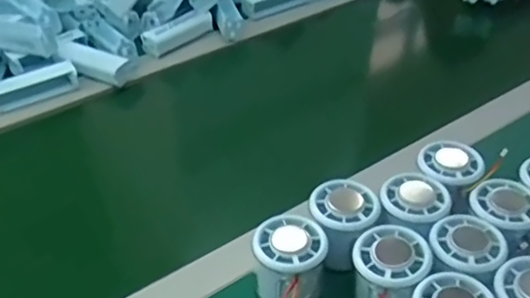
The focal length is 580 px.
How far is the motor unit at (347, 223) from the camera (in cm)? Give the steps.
Opposite edges: (343, 178), (343, 271)
Actual span ≈ 7.7 cm
Span in pixels = 271 - 178 = 93 px
Depth = focal length × actual span / span in pixels = 580 × 7.7 / 93 = 48.0 cm
